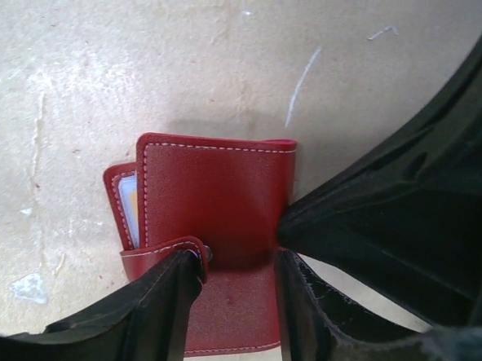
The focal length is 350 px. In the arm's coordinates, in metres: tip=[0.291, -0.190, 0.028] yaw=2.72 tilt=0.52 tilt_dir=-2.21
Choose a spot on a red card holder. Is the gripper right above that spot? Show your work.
Red card holder: at (214, 181)
Going straight down, the gripper lands at: (234, 251)
Offset right in the picture ≈ -0.008 m
Offset up in the picture ≈ 0.033 m
Picture right, in the arm's axes = (cos(yaw), sin(yaw)) = (cos(2.72), sin(2.72)) = (-0.912, 0.409)
Picture up, in the arm's axes = (-sin(yaw), cos(yaw)) = (-0.409, -0.912)
Move = offset right × picture right + offset up × picture up = -0.008 × (-0.912, 0.409) + 0.033 × (-0.409, -0.912) = (-0.006, -0.033) m
Goal = tip + move = (0.291, -0.190) + (-0.006, -0.033) = (0.285, -0.223) m
Distance to move = √((-0.006)² + (-0.033)²) = 0.034 m
Lined up (within 0.02 m)? 0.034 ≥ 0.02, so no
